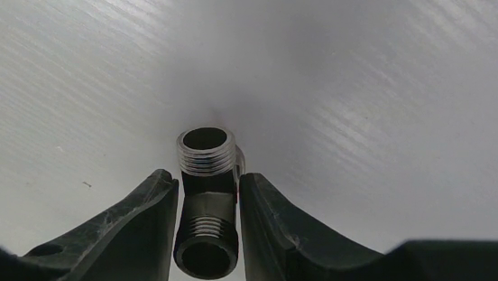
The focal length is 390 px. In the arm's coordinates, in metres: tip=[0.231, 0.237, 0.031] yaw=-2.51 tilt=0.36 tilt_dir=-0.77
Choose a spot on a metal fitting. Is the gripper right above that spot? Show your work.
Metal fitting: pixel (212, 164)
Spot straight below the gripper: (207, 174)
Offset right in the image ≈ 0.002 m
Offset up in the image ≈ 0.015 m
Image right, in the arm's axes = (cos(yaw), sin(yaw)) = (cos(-2.51), sin(-2.51)) = (-0.807, -0.590)
Image up, in the arm's axes = (-sin(yaw), cos(yaw)) = (0.590, -0.807)
Move = offset right × image right + offset up × image up = 0.002 × (-0.807, -0.590) + 0.015 × (0.590, -0.807) = (0.007, -0.013) m
New position = tip + move = (0.231, 0.237) + (0.007, -0.013) = (0.238, 0.224) m
Distance to move = √(0.007² + (-0.013)²) = 0.015 m
Lined up (within 0.02 m)? 0.015 < 0.02, so yes
